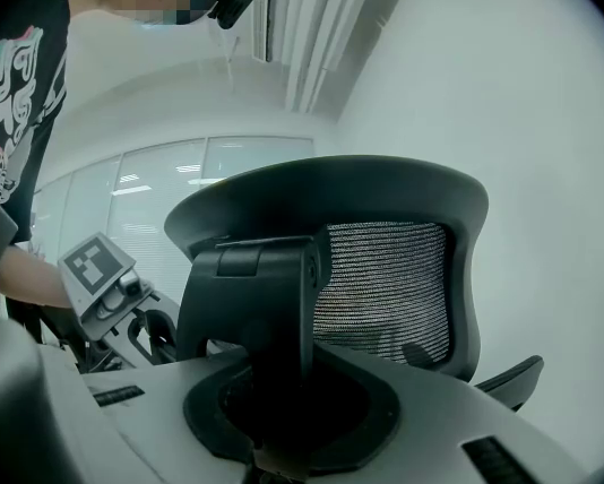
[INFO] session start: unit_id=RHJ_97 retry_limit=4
What's the distance between the point at (255,302) and the spot at pixel (385,124)? No need to be exact. Roughly 1.3 m.
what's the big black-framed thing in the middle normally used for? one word Sitting
Which of the spot at pixel (201,158) and the point at (255,302) is at the front, depth-wise? It looks like the point at (255,302) is nearer.
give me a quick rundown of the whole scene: A wide-angle view in a pale room with white walls and glass panels at the back. A black office chair with a mesh panel fills the middle, and a person in a dark printed top stands at the left edge. Near the person's arm is a pale device with a black and white square marker.
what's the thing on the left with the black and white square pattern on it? It's a pale handheld device with a black and white fiducial-style marker on its face.
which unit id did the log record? RHJ_97
Would the spot at pixel (199,152) be farther from the viewpoint than the spot at pixel (385,124)? Reply YES or NO. YES
